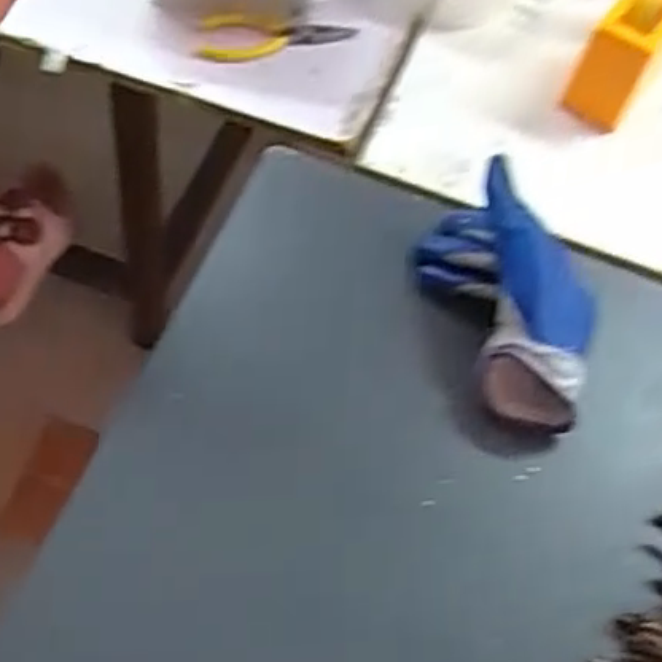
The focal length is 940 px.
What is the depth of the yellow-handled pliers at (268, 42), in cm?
79.4
